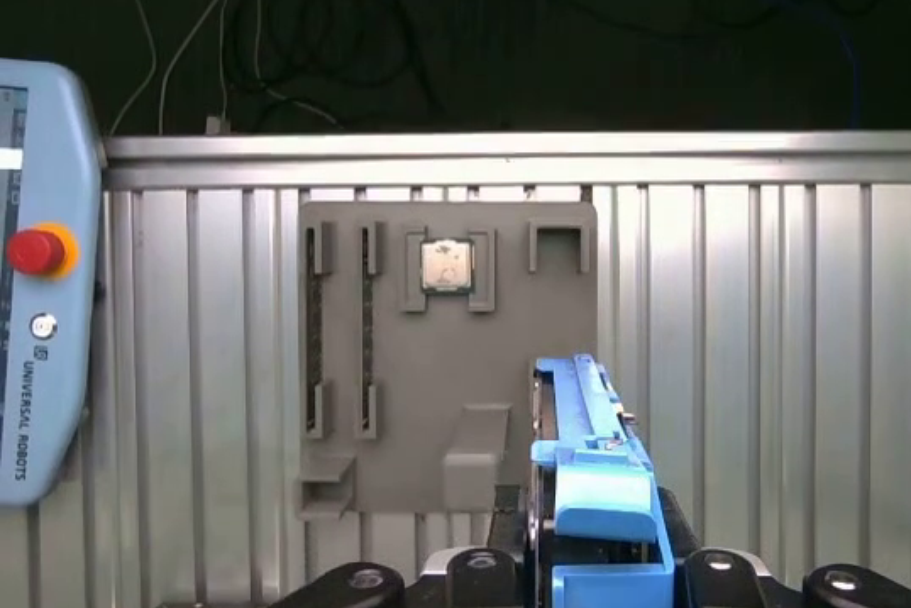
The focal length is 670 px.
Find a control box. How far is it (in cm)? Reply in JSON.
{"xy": [33, 353], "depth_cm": 43.5}
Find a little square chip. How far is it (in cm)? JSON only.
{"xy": [449, 265], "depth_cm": 45.2}
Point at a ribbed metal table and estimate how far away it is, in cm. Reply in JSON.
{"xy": [847, 353], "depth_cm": 47.7}
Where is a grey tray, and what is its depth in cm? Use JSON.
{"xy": [510, 353], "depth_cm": 46.5}
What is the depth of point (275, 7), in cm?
128.2
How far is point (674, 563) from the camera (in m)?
0.118
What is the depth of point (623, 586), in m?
0.113
